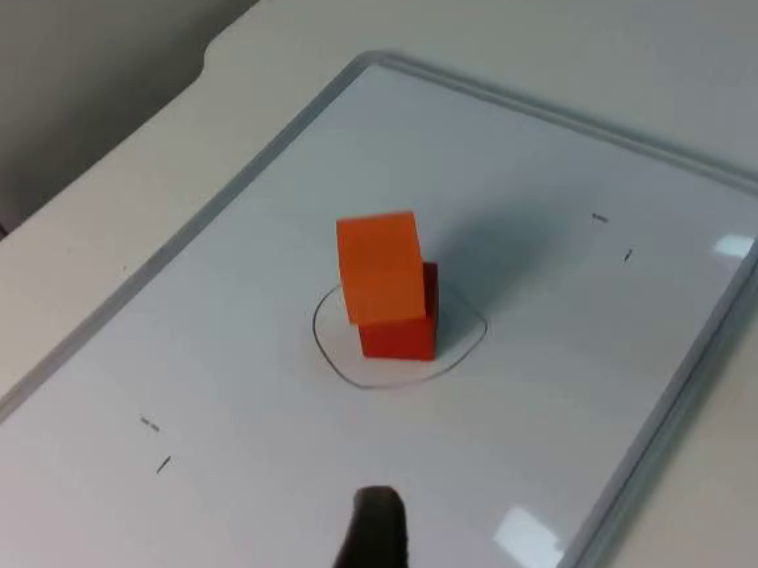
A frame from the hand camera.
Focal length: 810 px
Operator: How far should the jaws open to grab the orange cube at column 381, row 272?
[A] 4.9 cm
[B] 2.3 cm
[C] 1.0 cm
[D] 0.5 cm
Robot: A
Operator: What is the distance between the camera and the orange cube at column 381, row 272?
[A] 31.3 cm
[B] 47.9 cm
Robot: B
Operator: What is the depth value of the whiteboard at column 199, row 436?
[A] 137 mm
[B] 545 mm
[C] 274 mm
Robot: B
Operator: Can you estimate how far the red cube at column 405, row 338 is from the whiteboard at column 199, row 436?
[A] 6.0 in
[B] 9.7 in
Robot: A
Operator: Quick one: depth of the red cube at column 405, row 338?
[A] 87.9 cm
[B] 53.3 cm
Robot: B
